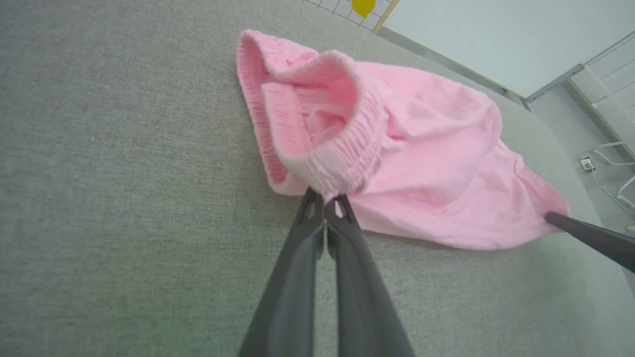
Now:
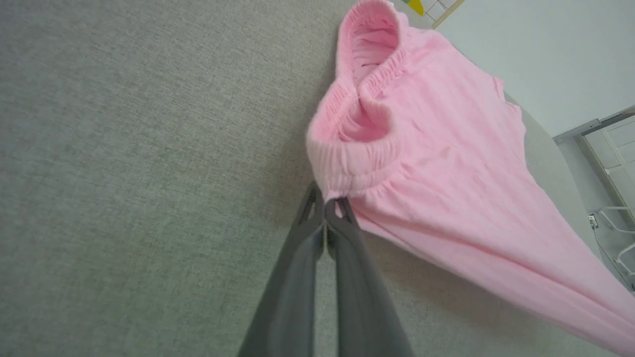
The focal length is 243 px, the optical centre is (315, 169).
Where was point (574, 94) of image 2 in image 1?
[552, 43]
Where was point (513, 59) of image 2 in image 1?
[483, 21]
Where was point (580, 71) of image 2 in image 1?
[556, 19]
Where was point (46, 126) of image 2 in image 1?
out of view
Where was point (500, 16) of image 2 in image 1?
out of view
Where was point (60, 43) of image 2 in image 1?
out of view
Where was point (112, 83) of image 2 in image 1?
out of view
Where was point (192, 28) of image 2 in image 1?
out of view
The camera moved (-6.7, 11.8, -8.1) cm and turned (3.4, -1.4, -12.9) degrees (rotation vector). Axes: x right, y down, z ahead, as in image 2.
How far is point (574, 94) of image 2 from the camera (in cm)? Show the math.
Match in image 1: (552, 43)
Lens distortion: too large to triangulate
Estimated depth ≈ 113.0 cm
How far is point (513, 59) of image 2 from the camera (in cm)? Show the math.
Match in image 1: (483, 21)
Lens distortion: too large to triangulate
Estimated depth ≈ 105.2 cm
